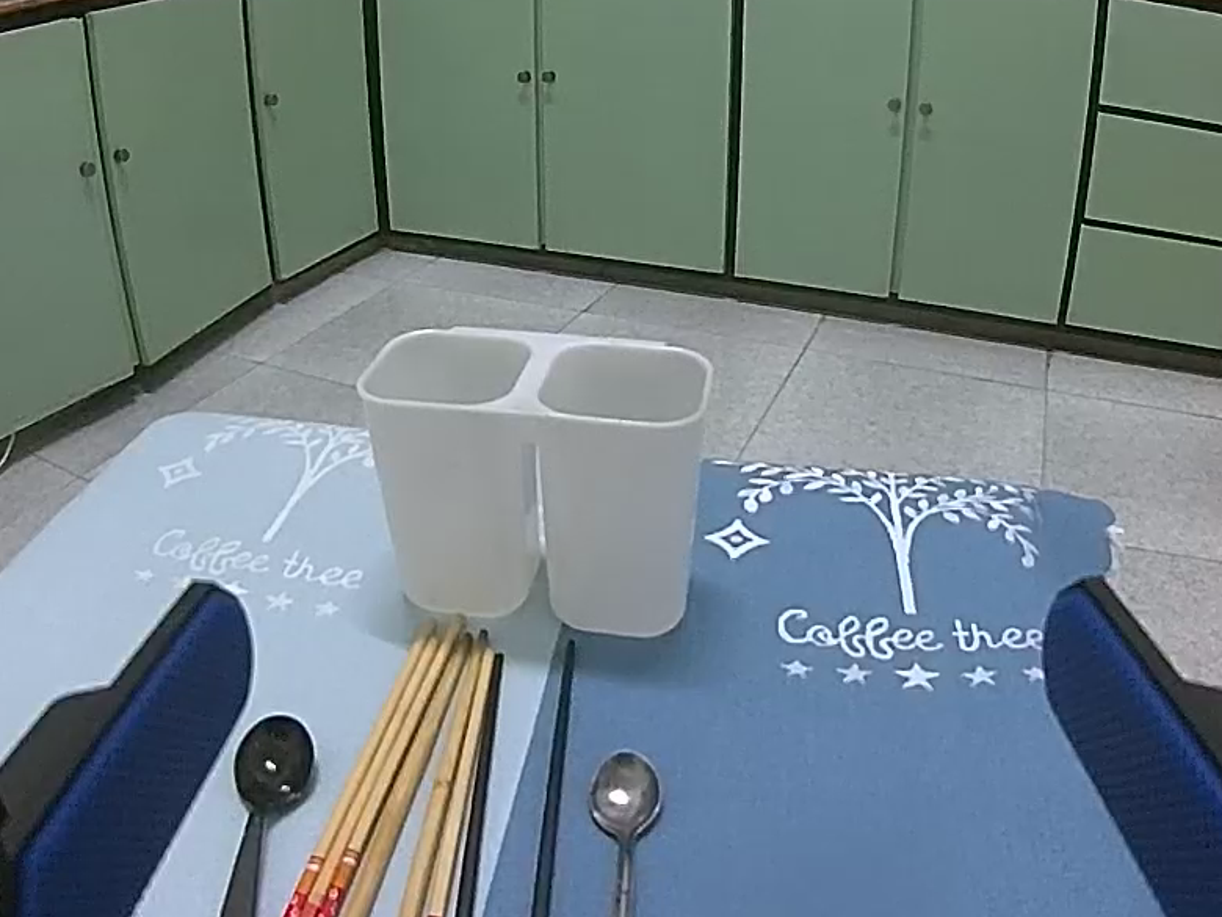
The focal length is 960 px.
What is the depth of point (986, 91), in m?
1.77
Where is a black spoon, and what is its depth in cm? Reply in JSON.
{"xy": [274, 753], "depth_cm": 34.5}
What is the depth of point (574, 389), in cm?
44.1
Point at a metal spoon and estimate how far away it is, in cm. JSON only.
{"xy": [624, 789], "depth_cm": 34.7}
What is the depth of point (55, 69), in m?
1.40
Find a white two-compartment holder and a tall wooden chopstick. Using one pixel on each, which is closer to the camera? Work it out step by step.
White two-compartment holder: at (519, 449), depth: about 40.6 cm
Tall wooden chopstick: at (458, 803), depth: about 34.0 cm
Depths: 34.0 < 40.6
Answer: tall wooden chopstick
